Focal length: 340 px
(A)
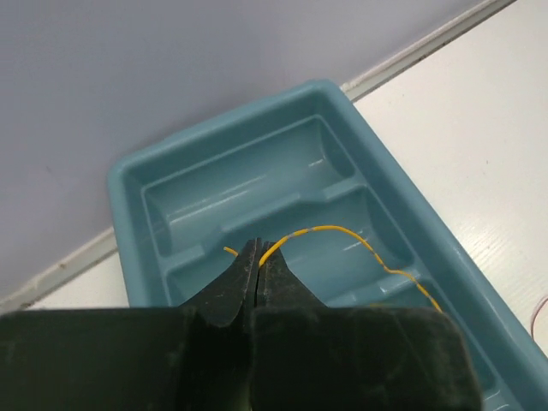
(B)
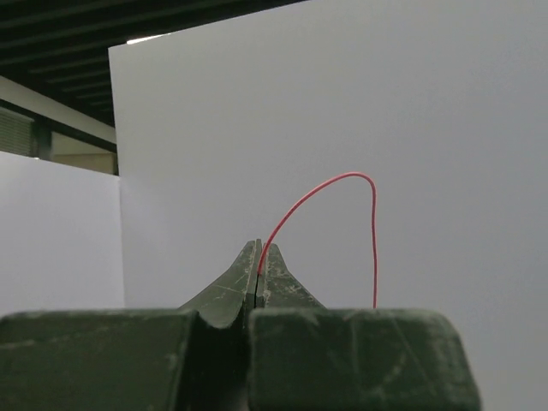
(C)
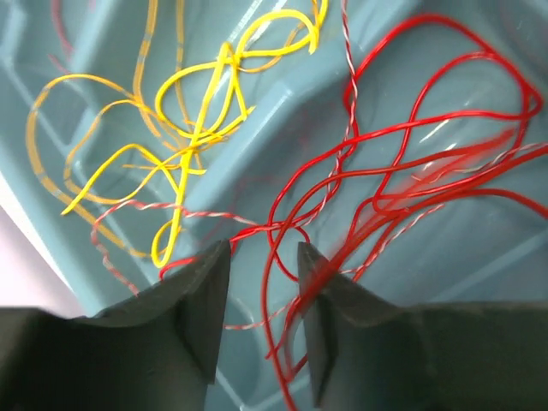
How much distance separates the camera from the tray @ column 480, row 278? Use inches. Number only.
7.3

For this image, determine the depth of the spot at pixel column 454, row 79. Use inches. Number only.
6.8

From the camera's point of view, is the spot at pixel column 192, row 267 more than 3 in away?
yes

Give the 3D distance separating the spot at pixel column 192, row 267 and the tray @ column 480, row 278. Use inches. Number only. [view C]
6.4

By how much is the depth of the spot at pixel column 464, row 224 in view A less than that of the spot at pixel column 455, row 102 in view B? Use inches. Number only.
4.1

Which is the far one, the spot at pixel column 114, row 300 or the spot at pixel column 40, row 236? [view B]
spot at pixel column 114, row 300

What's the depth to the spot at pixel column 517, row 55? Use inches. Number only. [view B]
18.9

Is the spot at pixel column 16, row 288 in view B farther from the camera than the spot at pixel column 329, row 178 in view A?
yes

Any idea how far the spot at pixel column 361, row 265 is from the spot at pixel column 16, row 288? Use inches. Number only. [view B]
21.4

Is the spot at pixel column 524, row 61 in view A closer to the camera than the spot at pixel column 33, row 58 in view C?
no

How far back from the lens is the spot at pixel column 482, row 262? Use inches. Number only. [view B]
20.3

